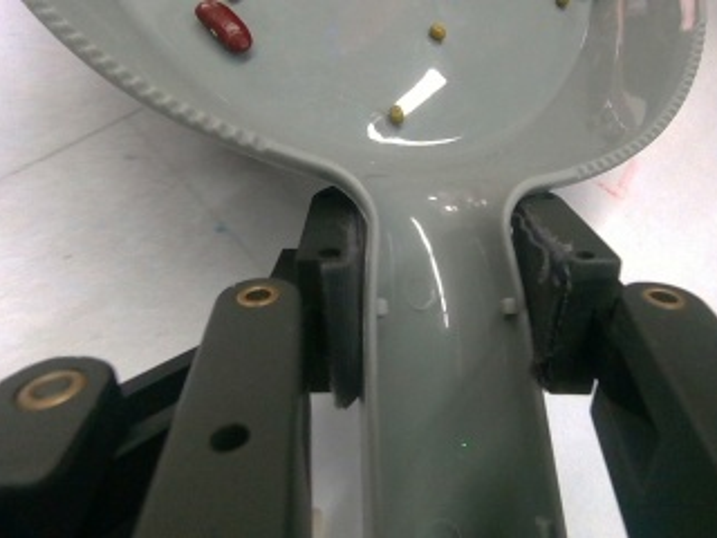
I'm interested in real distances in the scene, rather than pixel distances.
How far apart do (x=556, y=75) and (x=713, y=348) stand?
9.5cm

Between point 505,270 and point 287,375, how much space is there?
4.6 centimetres

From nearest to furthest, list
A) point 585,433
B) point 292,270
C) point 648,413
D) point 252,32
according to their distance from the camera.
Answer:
point 648,413 < point 292,270 < point 252,32 < point 585,433

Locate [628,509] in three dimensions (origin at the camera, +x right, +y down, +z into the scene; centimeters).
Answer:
(3.9, 3.5, 6.7)

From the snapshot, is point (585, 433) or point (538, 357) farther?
point (585, 433)

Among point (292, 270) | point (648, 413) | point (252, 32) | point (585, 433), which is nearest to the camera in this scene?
point (648, 413)

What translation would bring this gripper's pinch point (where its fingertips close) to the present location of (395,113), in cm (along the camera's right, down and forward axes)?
(-0.5, -3.3, 1.1)

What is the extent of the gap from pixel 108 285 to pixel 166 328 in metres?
0.018

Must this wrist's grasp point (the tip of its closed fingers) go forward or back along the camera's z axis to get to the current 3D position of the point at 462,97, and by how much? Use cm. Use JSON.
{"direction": "forward", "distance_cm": 1.8}

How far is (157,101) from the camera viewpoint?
81 mm

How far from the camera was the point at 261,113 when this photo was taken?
111 millimetres

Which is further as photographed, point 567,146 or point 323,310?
point 567,146

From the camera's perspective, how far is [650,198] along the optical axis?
175mm

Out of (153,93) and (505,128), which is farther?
(505,128)

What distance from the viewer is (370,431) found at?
7.9 cm

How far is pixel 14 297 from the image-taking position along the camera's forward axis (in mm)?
122

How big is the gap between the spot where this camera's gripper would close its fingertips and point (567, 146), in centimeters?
4.1

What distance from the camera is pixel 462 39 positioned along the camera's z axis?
0.130 m

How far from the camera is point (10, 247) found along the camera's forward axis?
0.126 metres

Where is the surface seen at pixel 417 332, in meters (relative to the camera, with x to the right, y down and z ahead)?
(0.011, 0.011, 0.085)

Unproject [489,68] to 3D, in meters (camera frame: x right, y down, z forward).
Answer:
(0.036, -0.054, 0.129)

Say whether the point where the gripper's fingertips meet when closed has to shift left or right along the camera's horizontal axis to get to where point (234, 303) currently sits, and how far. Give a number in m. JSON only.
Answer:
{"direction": "left", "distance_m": 0.033}

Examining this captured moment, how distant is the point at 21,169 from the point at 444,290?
116 mm

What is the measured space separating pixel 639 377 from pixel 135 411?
0.069 metres

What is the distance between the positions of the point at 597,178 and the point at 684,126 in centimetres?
6.0

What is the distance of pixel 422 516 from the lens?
2.91 inches

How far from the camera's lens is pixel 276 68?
115 millimetres
